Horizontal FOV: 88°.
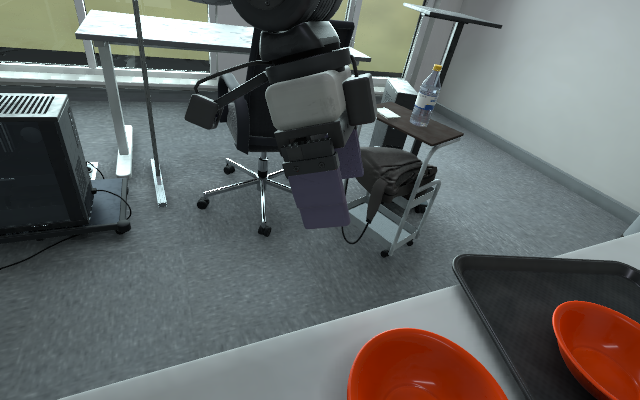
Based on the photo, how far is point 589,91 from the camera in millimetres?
2467

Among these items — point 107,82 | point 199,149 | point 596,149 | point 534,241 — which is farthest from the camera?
point 596,149

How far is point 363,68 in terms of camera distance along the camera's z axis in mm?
5330

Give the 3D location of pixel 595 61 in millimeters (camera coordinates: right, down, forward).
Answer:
(2012, -1011, 2414)

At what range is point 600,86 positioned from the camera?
7.883 feet

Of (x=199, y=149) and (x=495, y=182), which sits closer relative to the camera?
(x=199, y=149)

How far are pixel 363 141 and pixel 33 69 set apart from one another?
2522 mm

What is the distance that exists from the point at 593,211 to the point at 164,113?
330.9 centimetres

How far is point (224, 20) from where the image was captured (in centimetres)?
263.3

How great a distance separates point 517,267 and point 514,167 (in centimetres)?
270.2

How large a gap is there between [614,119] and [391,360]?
293.8cm

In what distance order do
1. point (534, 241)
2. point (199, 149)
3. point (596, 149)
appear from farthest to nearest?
point (596, 149) > point (199, 149) > point (534, 241)

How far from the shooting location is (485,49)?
3.20m

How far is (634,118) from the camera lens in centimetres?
225.0

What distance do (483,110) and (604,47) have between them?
1035mm

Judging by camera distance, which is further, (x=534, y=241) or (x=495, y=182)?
(x=495, y=182)

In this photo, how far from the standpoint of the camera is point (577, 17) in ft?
8.16

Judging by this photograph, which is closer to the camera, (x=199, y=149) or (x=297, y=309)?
(x=297, y=309)

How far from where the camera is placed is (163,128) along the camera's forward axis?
2390mm

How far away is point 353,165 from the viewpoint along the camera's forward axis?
1.157ft

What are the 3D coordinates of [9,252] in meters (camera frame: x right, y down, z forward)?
(-1.228, 0.208, 1.308)

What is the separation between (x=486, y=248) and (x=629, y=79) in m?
1.66

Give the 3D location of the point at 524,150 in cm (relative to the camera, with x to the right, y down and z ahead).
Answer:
(182.5, -44.2, 294.9)
